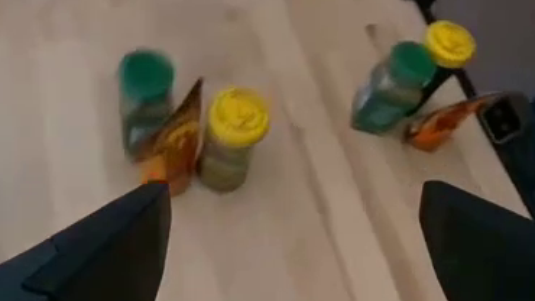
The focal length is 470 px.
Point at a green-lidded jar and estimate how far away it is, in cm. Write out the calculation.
Position in the image: (388, 97)
Opposite edges: (371, 74), (415, 105)
Apparent size = sqrt((415 - 371)^2 + (105 - 74)^2) = 54 px
Physical size ≈ 5.1 cm
Depth = focal length * physical size / apparent size = 470 * 5.1 / 54 = 44.4 cm
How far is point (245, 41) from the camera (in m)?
0.537
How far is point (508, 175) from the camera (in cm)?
52.0
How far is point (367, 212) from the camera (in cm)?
46.1
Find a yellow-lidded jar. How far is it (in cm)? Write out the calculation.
Position in the image: (237, 117)
Opposite edges: (205, 134), (253, 144)
Apparent size = sqrt((253 - 205)^2 + (144 - 134)^2) = 49 px
Physical size ≈ 3.8 cm
Depth = focal length * physical size / apparent size = 470 * 3.8 / 49 = 36.4 cm
